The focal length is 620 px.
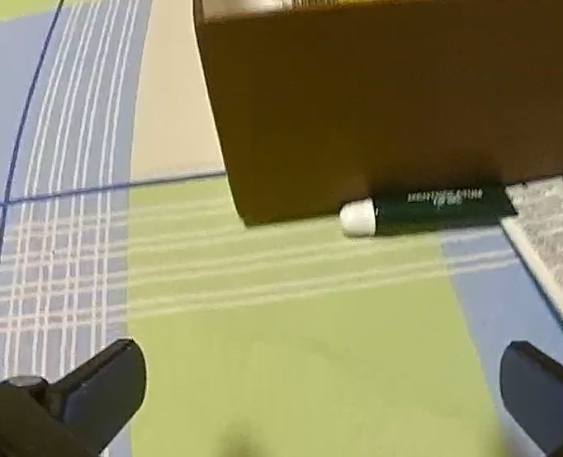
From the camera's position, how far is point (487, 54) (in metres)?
0.21

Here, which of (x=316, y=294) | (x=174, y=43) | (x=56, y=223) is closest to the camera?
(x=316, y=294)

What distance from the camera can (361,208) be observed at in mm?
280

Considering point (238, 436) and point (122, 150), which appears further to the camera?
point (122, 150)

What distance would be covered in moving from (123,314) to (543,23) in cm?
21.3

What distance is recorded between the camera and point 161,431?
0.24m

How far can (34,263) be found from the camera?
0.29 metres

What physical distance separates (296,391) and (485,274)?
0.328 feet

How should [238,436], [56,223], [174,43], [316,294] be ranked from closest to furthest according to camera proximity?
[238,436] → [316,294] → [56,223] → [174,43]

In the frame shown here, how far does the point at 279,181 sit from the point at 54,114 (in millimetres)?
163

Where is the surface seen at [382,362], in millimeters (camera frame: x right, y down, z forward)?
(41, 56, 248)

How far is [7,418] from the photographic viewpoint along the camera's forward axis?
8.5cm

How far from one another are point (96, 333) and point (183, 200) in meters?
0.08

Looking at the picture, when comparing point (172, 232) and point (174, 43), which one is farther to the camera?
point (174, 43)

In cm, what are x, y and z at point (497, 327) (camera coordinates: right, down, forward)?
(9.2, 4.3, 25.2)

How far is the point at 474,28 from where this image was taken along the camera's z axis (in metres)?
0.20

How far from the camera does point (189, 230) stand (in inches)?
11.55

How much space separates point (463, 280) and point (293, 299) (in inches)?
3.01

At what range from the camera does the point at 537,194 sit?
0.28m

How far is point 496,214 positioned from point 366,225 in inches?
2.46

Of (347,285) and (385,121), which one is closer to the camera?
(385,121)

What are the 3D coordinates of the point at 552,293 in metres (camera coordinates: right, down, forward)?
(0.115, 0.029, 0.244)

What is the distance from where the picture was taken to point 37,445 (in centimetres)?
7.9
